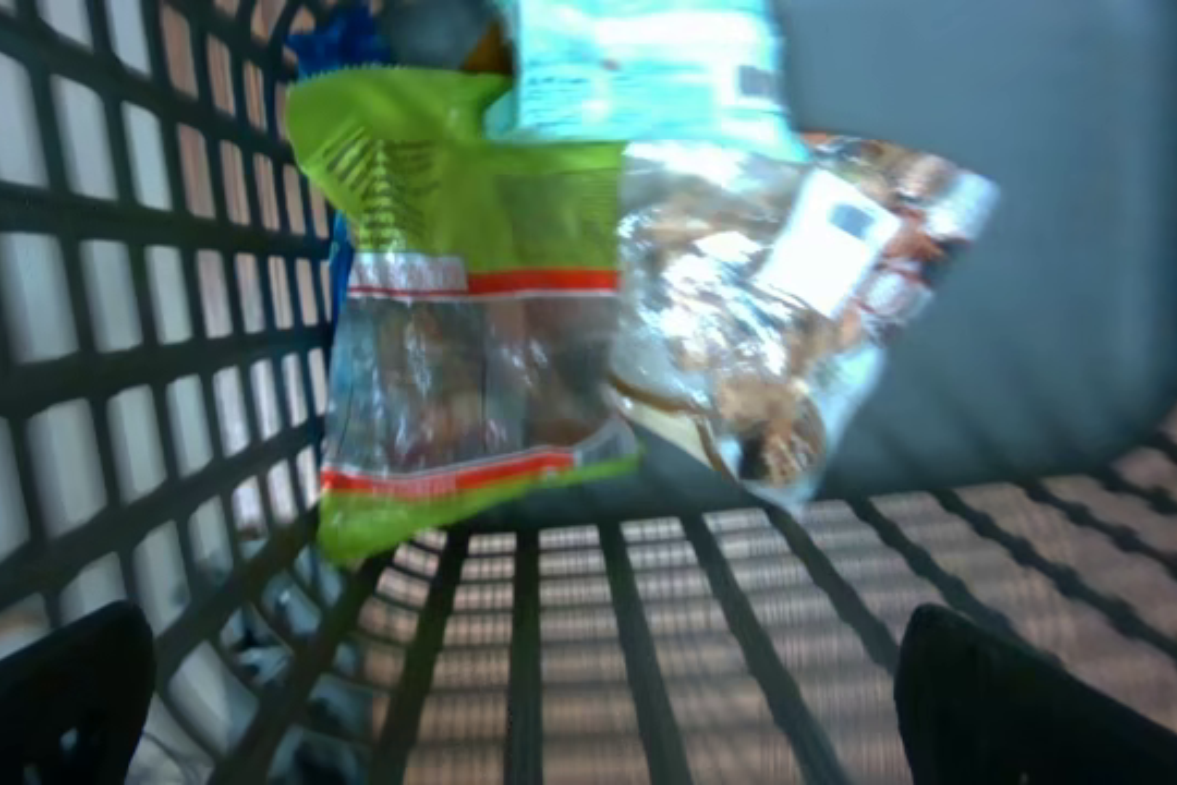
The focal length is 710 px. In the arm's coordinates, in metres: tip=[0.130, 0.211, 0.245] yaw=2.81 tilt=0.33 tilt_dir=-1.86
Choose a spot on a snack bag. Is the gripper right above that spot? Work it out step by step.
Snack bag: at (476, 421)
Spot straight below the gripper: (520, 426)
Error right in the image ≈ -0.016 m
Error up in the image ≈ 0.003 m
Image right, in the arm's axes = (cos(yaw), sin(yaw)) = (cos(2.81), sin(2.81)) = (-0.946, 0.326)
Image up, in the arm's axes = (-sin(yaw), cos(yaw)) = (-0.326, -0.946)
Move = error right × image right + error up × image up = -0.016 × (-0.946, 0.326) + 0.003 × (-0.326, -0.946) = (0.014, -0.008) m
New position = tip + move = (0.130, 0.211) + (0.014, -0.008) = (0.144, 0.203) m
Length of the move = √(0.014² + (-0.008)²) = 0.016 m
Lined up (within 0.02 m)? 0.016 < 0.02, so yes
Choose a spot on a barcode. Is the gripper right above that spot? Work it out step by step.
Barcode: at (848, 219)
Spot straight below the gripper: (520, 426)
Error right in the image ≈ 0.135 m
Error up in the image ≈ 0.082 m
Image right, in the arm's axes = (cos(yaw), sin(yaw)) = (cos(2.81), sin(2.81)) = (-0.946, 0.326)
Image up, in the arm's axes = (-sin(yaw), cos(yaw)) = (-0.326, -0.946)
Move = error right × image right + error up × image up = 0.135 × (-0.946, 0.326) + 0.082 × (-0.326, -0.946) = (-0.154, -0.034) m
New position = tip + move = (0.130, 0.211) + (-0.154, -0.034) = (-0.024, 0.177) m
Length of the move = √((-0.154)² + (-0.034)²) = 0.158 m
Lined up (within 0.02 m)? 0.158 ≥ 0.02, so no
